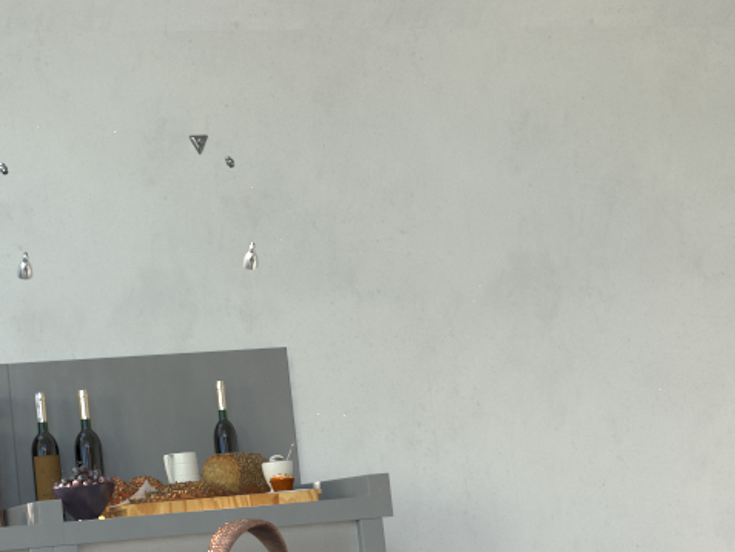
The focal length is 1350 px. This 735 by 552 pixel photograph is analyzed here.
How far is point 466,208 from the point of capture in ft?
13.1

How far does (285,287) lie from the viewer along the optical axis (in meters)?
3.75

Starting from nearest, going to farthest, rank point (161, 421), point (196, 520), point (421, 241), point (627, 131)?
point (196, 520)
point (161, 421)
point (421, 241)
point (627, 131)

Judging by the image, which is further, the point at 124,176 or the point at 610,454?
the point at 610,454

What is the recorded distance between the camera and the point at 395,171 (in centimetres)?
394

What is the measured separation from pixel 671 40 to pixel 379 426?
4.92 ft

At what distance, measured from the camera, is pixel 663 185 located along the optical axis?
4274 millimetres

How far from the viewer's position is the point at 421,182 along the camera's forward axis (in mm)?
3969

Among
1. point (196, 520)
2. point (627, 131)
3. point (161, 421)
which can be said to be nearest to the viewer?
point (196, 520)

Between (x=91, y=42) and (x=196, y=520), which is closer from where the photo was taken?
(x=196, y=520)

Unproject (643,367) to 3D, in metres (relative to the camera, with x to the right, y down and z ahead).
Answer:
(0.78, 0.27, 4.13)

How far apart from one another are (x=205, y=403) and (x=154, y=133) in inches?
29.2

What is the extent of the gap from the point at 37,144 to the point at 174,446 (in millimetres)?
876

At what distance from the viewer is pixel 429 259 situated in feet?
12.9

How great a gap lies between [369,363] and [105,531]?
1147 mm

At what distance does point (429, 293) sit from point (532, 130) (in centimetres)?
59

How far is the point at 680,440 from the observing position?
4.13 metres

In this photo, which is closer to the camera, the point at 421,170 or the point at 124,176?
the point at 124,176

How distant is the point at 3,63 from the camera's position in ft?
11.7

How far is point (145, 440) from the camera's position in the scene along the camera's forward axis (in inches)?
137

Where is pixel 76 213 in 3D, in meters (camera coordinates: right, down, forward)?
(-0.76, -0.17, 3.55)

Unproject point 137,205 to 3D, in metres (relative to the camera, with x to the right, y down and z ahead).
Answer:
(-0.60, -0.19, 3.63)

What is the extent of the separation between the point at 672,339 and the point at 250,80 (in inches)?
56.4
